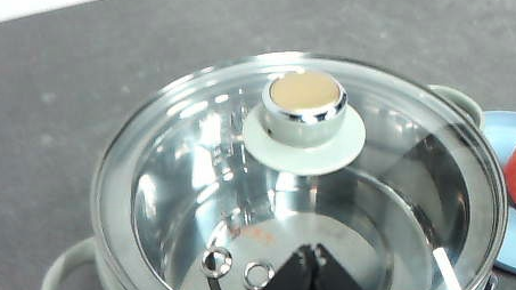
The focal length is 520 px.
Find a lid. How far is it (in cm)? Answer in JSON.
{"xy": [213, 254], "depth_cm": 25.7}
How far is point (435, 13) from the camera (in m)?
0.725
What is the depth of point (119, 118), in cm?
55.2
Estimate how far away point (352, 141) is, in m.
0.274
